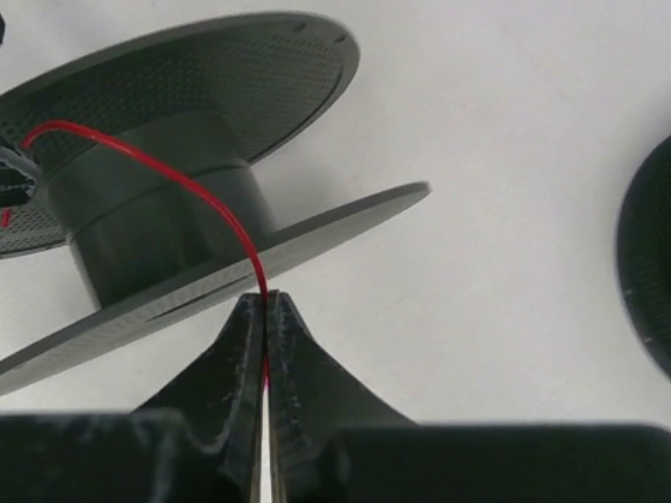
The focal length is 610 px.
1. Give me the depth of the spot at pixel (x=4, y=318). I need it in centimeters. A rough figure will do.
~32 cm
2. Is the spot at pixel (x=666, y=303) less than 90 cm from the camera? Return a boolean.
true
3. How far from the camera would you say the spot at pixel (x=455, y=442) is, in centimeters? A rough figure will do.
~3 cm
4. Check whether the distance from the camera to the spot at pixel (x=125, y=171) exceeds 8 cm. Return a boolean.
true
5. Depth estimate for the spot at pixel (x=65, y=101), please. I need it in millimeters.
~157 mm
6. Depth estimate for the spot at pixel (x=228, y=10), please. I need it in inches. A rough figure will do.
~14 in
